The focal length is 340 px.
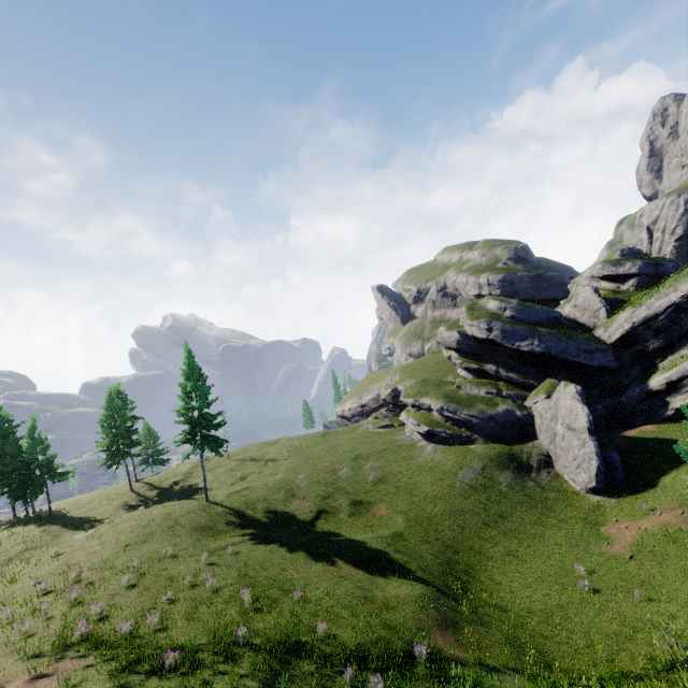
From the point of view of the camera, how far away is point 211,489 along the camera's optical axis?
3941 centimetres

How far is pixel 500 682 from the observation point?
13.2 metres

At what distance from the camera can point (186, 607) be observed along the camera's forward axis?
59.2 feet

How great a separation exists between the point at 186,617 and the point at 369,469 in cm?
2281

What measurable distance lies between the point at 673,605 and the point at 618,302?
102ft

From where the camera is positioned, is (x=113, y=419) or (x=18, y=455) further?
(x=113, y=419)

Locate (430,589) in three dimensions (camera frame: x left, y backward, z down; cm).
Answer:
(-504, -2003, 1430)

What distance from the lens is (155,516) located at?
3012 centimetres

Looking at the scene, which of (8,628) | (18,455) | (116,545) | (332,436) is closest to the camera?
(8,628)

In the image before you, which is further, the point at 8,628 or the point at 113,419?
the point at 113,419

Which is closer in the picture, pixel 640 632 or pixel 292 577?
pixel 640 632

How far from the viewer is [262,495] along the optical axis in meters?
34.1

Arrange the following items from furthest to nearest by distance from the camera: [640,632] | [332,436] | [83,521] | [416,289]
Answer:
[416,289]
[332,436]
[83,521]
[640,632]

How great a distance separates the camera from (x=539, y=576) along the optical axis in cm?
2175

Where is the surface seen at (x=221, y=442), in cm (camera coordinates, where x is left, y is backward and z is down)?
(1175, -3312, 947)

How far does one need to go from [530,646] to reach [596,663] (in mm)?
2663

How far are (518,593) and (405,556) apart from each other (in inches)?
275

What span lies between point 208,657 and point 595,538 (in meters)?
25.0

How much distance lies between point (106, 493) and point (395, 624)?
42993 millimetres

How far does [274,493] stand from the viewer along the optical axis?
34125 mm

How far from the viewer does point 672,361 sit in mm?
30453

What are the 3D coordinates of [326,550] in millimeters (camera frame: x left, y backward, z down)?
(1251, -24266, 14597)

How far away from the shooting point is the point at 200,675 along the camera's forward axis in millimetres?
12359
